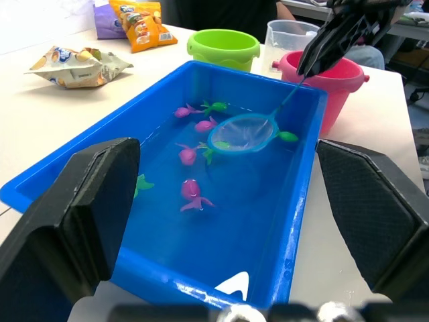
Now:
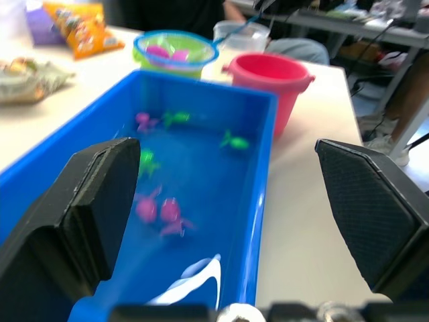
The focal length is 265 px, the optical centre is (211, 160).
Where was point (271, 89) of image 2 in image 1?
[322, 86]
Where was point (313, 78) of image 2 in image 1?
[366, 78]
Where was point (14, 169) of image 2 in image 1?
[82, 137]
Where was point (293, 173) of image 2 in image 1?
hidden
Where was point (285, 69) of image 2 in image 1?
[337, 68]
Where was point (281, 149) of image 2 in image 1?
hidden
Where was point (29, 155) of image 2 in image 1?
[94, 128]
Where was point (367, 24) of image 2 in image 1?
out of view
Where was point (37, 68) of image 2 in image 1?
[101, 57]
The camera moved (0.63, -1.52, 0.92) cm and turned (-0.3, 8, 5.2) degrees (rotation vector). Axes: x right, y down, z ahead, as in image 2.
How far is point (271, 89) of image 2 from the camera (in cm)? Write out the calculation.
Match in image 1: (322, 86)
Lens distortion: small
Without the rotation = (322, 86) rotated by (0.3, -8, -5.2) degrees = (274, 80)
Parallax in y = 80 - 89 = -9 px, too small to triangulate
Depth by eye ≈ 32.9 cm
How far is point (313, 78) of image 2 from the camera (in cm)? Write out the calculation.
Match in image 1: (366, 78)
Lens distortion: small
Without the rotation = (366, 78) rotated by (0.3, -8, -5.2) degrees = (313, 71)
Parallax in y = 71 - 78 = -7 px, too small to triangulate
Depth by eye ≈ 36.6 cm
